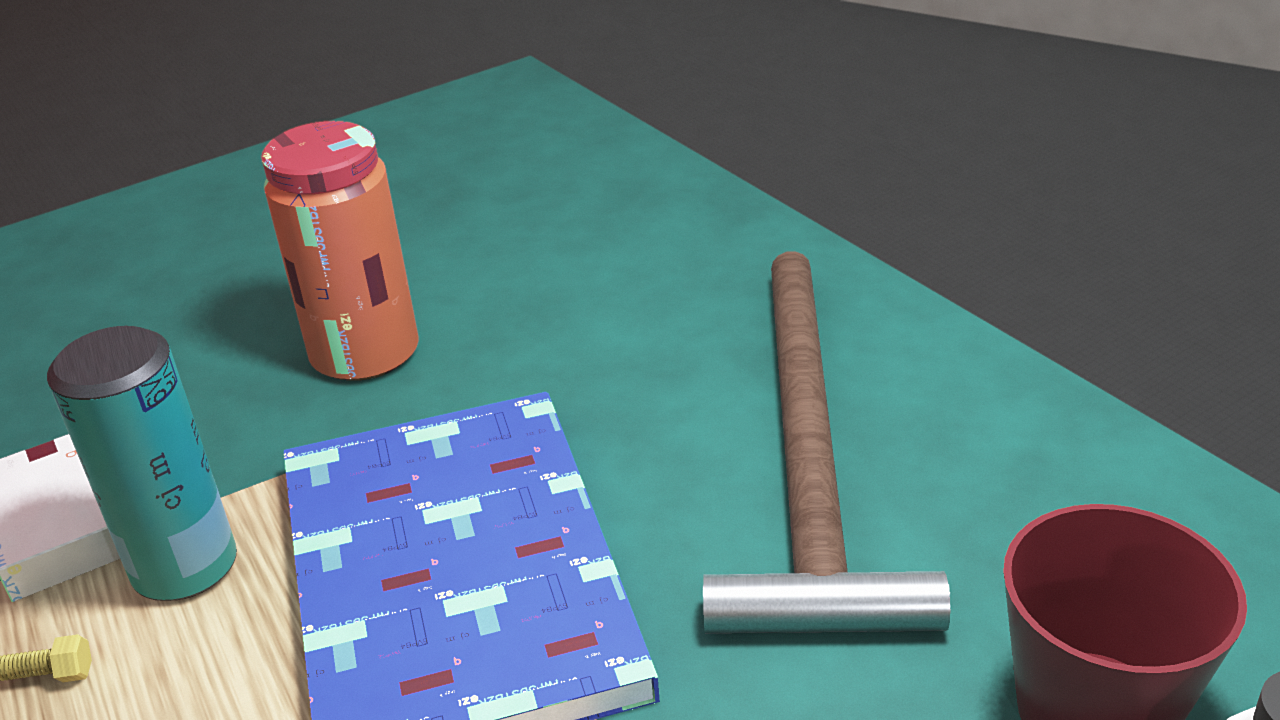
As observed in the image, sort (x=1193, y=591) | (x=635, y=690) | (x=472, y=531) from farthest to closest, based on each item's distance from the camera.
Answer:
(x=472, y=531), (x=635, y=690), (x=1193, y=591)

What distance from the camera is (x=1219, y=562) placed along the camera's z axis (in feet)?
1.705

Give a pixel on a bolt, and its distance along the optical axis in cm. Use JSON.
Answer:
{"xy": [54, 661], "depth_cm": 59.6}

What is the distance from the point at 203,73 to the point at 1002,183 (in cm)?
201.3

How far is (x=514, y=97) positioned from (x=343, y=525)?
1.749 feet

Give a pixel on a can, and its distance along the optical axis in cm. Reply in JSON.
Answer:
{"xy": [144, 460], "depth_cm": 59.0}

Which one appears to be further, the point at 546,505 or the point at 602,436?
the point at 602,436

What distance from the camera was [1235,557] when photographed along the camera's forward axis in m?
0.626

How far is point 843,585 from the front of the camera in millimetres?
591

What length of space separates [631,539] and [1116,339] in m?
1.741

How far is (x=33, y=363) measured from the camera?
0.819 metres

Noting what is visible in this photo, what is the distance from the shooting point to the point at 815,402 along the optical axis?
0.702 m

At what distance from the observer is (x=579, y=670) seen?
0.571 meters

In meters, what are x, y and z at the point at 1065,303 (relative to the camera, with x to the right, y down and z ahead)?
(0.746, -0.099, 2.292)

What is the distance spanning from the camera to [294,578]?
652 millimetres

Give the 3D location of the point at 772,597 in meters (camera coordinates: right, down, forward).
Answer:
(0.060, 0.107, 0.590)

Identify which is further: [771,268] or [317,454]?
[771,268]

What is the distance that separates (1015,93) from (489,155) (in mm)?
2232

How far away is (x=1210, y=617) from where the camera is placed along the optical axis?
52.4 centimetres
